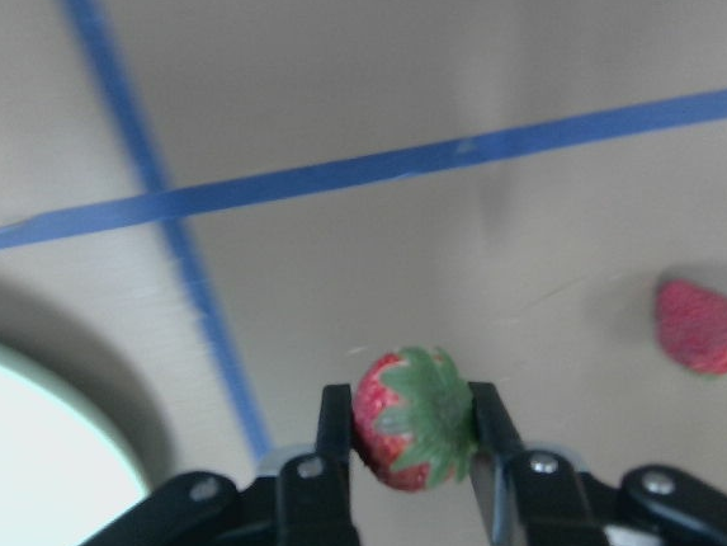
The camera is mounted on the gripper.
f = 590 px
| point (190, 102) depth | 17.6 centimetres |
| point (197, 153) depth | 18.5 centimetres |
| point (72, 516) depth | 25.6 centimetres |
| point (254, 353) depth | 22.7 centimetres |
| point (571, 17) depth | 17.1 centimetres |
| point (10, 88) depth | 17.1 centimetres |
